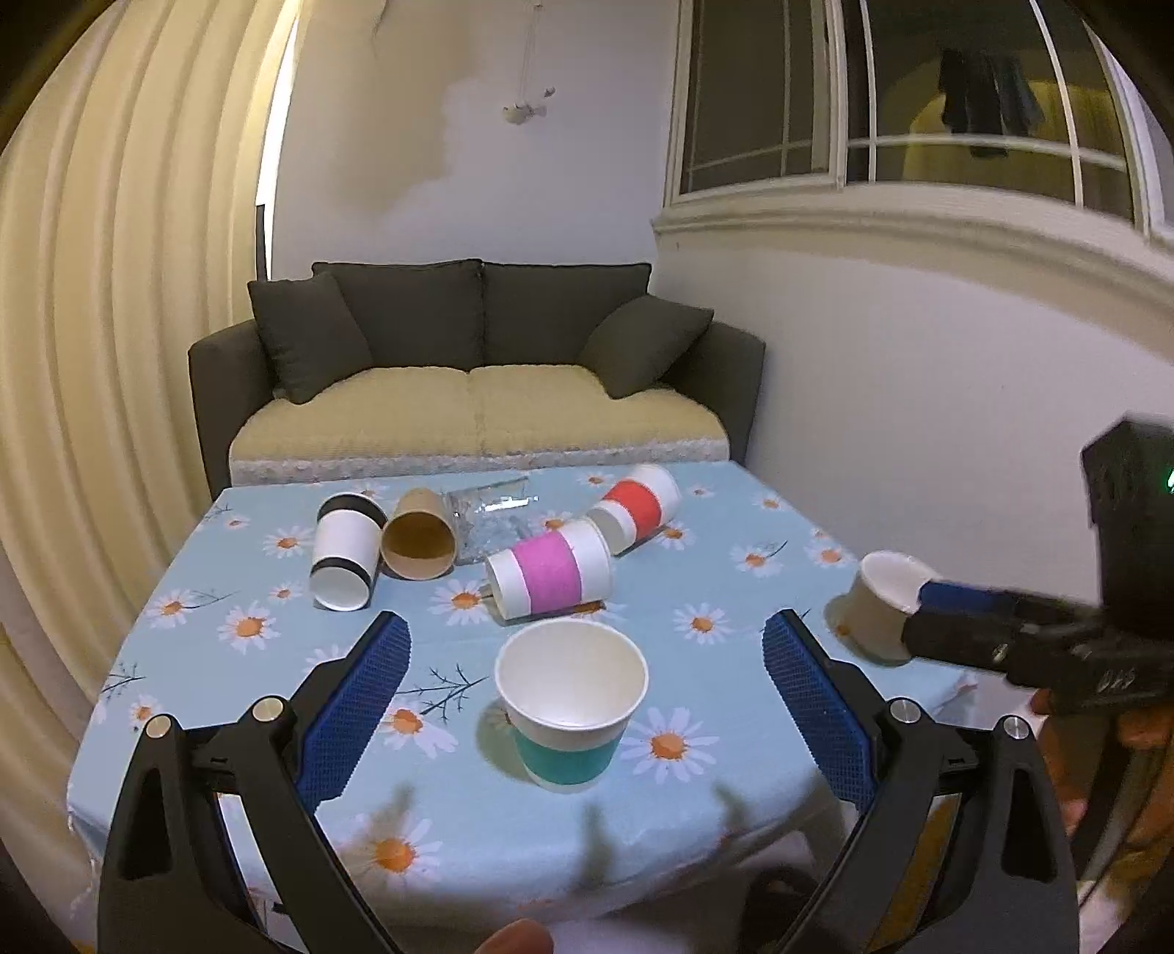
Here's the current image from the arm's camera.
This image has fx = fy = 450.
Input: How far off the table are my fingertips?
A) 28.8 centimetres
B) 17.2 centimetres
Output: B
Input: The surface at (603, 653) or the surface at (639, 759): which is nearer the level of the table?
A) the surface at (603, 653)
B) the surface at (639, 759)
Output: B
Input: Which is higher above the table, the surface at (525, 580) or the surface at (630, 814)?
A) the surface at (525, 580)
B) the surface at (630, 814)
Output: A
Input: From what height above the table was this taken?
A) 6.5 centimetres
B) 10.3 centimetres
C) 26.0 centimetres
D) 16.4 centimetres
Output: C
